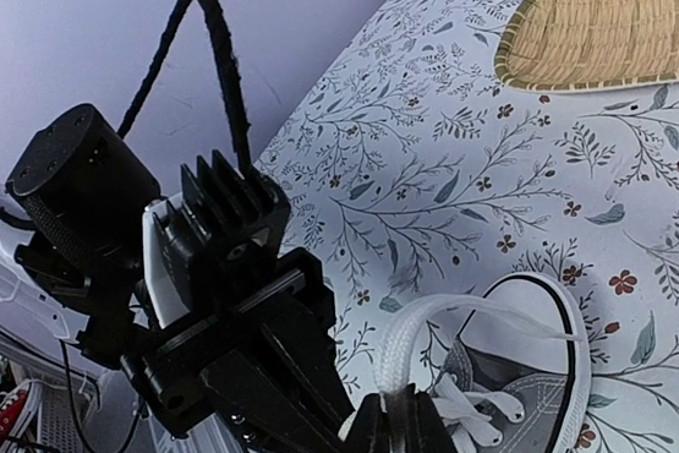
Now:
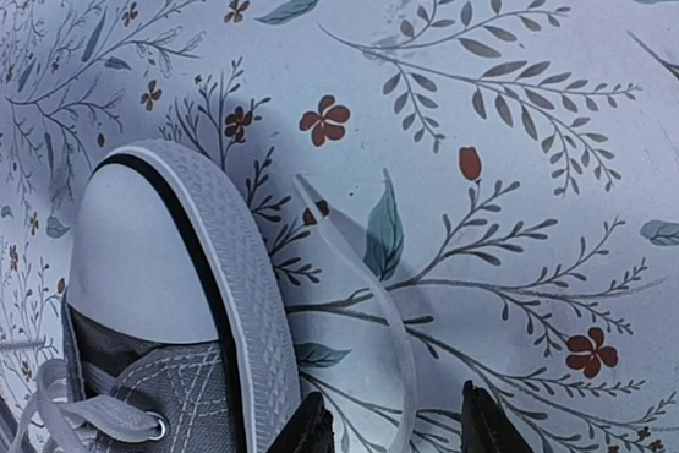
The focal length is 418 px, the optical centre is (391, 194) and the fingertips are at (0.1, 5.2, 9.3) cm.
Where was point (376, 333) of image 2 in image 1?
[632, 390]
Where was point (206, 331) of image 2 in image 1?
[564, 369]
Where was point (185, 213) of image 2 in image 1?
[566, 313]
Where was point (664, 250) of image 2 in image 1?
out of view
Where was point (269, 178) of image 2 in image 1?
[588, 306]
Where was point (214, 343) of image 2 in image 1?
[566, 375]
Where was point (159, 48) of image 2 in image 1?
[513, 216]
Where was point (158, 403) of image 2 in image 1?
[526, 401]
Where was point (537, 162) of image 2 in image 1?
out of view
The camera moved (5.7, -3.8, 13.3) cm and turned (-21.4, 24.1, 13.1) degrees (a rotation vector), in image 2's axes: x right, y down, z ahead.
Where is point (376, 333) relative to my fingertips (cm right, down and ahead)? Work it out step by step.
Match in image 1: (632, 390)
Lens distortion: too large to triangulate
Estimated depth: about 11.7 cm
Right of the camera = (x - centre x) * depth / focal length = (376 - 391) * 11.7 / 418 = -0.4 cm
Down from the camera = (y - centre y) * depth / focal length = (333 - 194) * 11.7 / 418 = 3.9 cm
From the fingertips = (right, down, depth) - fingertips = (-0.4, 3.9, 11.7) - (0.1, 5.2, 9.3) = (-0.5, -1.3, 2.4) cm
Between the fingers? no
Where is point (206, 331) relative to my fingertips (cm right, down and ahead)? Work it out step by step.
Match in image 1: (564, 369)
Lens distortion: too large to triangulate
Estimated depth: about 9.8 cm
Right of the camera: about -4.8 cm
Down from the camera: about 3.5 cm
From the fingertips = (right, down, depth) - fingertips = (-4.8, 3.5, 9.8) - (0.1, 5.2, 9.3) = (-4.9, -1.7, 0.5) cm
Between the fingers? maybe
